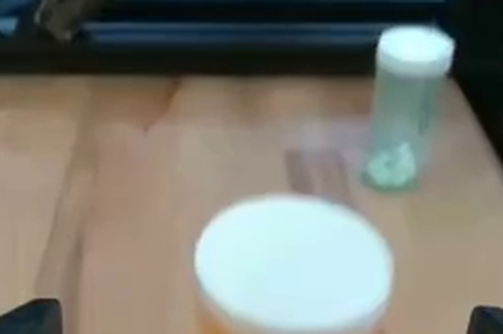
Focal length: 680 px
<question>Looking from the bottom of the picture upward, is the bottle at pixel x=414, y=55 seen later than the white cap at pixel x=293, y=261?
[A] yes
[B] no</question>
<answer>A</answer>
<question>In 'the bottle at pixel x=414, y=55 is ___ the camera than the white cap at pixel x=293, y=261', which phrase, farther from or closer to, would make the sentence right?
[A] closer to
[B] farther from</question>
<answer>B</answer>
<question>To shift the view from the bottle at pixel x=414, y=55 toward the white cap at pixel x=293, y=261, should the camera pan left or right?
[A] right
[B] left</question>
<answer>B</answer>
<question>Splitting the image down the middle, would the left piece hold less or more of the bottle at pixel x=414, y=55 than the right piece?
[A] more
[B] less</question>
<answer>B</answer>
